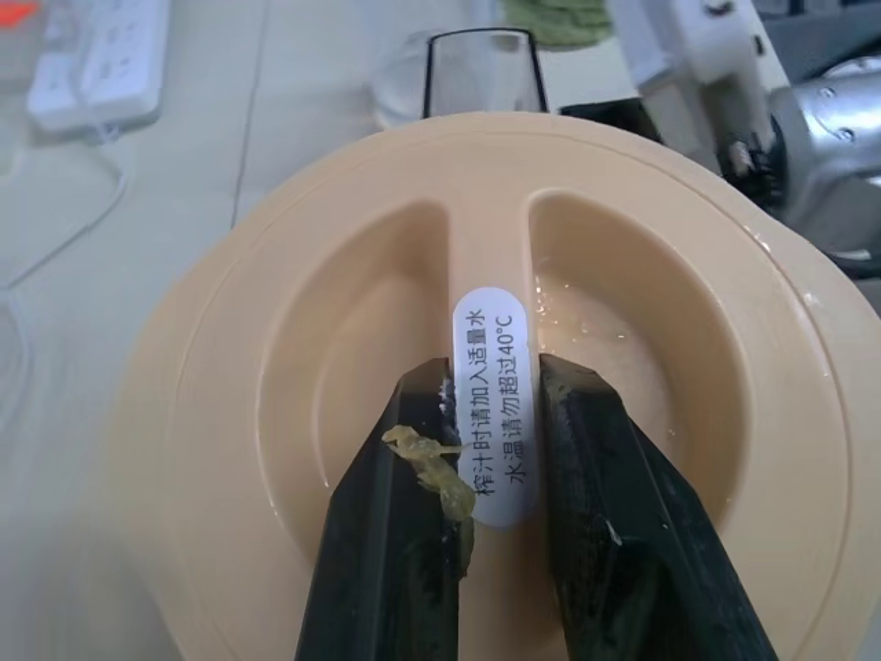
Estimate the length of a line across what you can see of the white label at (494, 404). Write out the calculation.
Real span ≈ 4.3 cm
Endpoints: (488, 286), (501, 526)
Span in the image = √((501 − 488)² + (526 − 286)²) = 240 px
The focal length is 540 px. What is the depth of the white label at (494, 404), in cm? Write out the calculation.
Depth = focal length × real span / span in the image = 540 × 4.3 / 240 = 9.7 cm
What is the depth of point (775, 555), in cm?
8.4
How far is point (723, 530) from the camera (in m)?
0.087
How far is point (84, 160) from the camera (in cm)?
37.1
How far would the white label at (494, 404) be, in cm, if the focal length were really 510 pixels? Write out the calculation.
Depth = focal length × real span / span in the image = 510 × 4.3 / 240 = 9.1 cm
